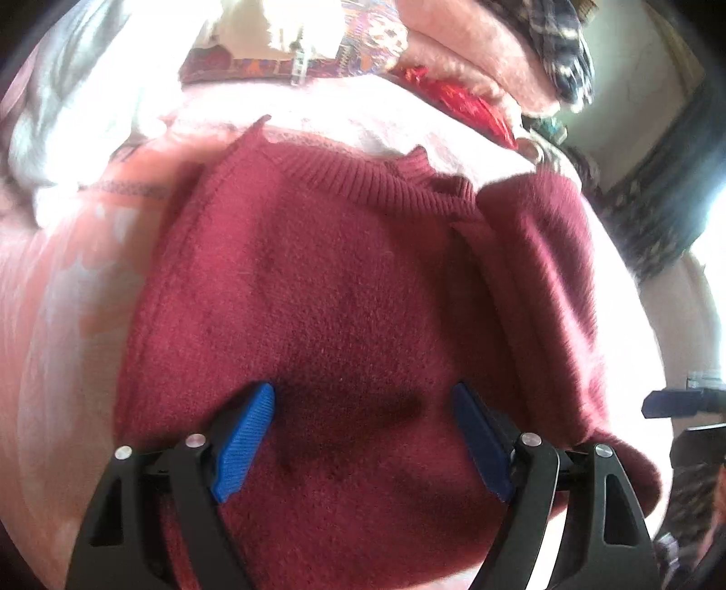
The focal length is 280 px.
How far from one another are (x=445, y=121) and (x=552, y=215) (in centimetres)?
38.7

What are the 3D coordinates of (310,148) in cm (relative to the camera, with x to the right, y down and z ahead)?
(-3.8, -11.9, 18.1)

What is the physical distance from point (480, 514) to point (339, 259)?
15.1 cm

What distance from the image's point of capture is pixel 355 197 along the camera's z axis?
0.172 metres

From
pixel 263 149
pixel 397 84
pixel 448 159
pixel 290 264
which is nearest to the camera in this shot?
pixel 290 264

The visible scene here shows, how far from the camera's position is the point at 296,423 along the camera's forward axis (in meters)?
0.105

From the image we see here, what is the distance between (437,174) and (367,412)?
231mm

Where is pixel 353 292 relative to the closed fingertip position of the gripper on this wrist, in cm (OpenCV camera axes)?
(-0.4, -4.3, 0.6)

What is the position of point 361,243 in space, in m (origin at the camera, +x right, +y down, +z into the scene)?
(0.000, -0.036, 0.153)

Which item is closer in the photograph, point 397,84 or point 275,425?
point 275,425

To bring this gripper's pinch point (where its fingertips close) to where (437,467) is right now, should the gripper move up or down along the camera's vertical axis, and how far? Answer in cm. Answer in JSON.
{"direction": "down", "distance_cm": 3.7}

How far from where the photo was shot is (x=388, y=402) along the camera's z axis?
0.387 ft

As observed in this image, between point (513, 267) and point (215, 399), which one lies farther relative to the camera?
point (513, 267)

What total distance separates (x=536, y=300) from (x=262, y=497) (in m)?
0.163

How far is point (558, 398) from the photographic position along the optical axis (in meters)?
0.117

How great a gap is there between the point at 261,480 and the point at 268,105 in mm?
337

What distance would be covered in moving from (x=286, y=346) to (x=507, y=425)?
0.303 ft

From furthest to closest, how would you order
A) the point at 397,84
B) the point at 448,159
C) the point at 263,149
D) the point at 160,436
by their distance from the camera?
the point at 397,84 → the point at 448,159 → the point at 263,149 → the point at 160,436

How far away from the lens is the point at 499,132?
451 millimetres

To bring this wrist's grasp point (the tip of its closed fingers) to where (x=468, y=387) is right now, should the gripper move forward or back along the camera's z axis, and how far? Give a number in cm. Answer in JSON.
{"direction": "back", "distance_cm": 2.5}

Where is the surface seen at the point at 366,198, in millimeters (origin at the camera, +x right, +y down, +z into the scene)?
(3, -73, 174)

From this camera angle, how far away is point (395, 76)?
449mm

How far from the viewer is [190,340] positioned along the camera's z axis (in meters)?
0.096

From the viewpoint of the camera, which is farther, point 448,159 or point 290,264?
point 448,159

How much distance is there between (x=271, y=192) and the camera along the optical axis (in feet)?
0.479

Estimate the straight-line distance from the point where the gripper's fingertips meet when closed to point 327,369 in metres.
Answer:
0.022

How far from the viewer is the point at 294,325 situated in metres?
0.120
